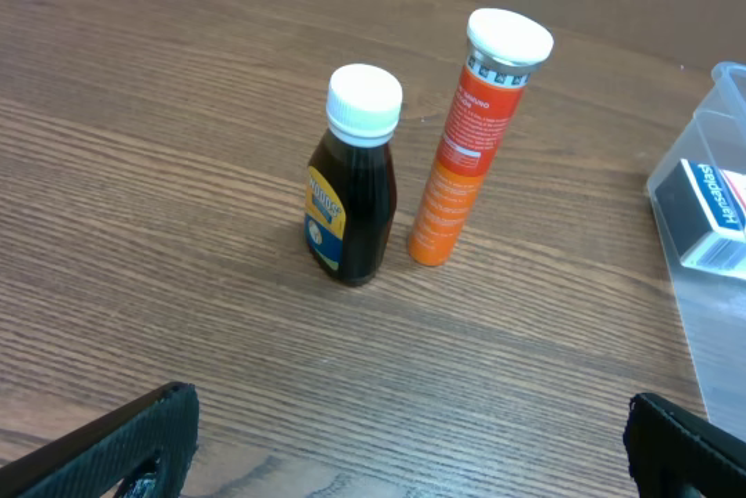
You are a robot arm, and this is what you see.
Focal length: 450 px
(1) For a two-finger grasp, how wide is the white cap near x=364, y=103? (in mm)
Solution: 28 mm
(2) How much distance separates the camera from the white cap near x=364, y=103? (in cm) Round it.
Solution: 17 cm
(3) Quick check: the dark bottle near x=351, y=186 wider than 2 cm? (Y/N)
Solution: Y
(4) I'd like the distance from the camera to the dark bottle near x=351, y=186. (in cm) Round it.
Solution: 20 cm
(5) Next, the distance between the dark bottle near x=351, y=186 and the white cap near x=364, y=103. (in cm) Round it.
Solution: 4 cm
